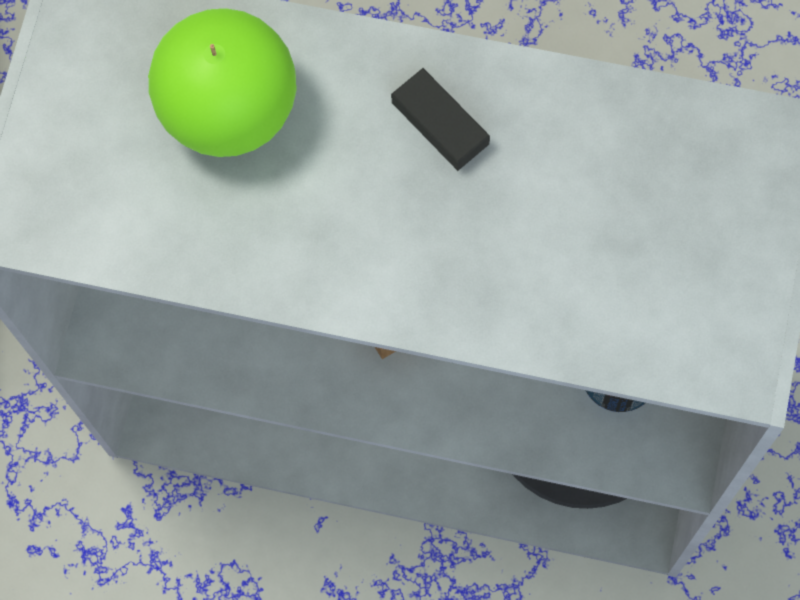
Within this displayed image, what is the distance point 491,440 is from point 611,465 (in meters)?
0.084

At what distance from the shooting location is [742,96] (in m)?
1.095

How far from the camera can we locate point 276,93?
1.040m

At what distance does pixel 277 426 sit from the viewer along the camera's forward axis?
157.1cm

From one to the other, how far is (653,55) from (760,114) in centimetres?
59.0

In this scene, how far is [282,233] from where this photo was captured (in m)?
1.077

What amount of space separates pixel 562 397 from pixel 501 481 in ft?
0.850

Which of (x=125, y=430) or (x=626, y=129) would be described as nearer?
(x=626, y=129)

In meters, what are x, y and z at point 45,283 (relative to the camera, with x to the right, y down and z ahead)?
(-0.236, -0.011, 1.253)

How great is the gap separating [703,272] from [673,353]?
2.01 inches

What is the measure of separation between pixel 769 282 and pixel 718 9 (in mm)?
675

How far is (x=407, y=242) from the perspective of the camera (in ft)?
3.521

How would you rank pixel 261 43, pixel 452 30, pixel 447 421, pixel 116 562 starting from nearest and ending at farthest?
pixel 261 43 → pixel 447 421 → pixel 116 562 → pixel 452 30

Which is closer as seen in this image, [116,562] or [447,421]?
[447,421]

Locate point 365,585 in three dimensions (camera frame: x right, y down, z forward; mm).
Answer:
(-28, 233, 1537)

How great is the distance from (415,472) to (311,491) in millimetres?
87

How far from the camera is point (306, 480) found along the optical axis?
5.106 ft

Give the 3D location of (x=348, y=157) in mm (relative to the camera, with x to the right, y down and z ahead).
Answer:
(-30, -83, 1090)

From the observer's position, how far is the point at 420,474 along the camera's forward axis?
155.5 cm

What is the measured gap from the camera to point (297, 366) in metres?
1.319

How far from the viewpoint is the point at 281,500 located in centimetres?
156.0

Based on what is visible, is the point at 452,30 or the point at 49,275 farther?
the point at 452,30

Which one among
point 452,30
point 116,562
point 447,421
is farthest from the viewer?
point 452,30
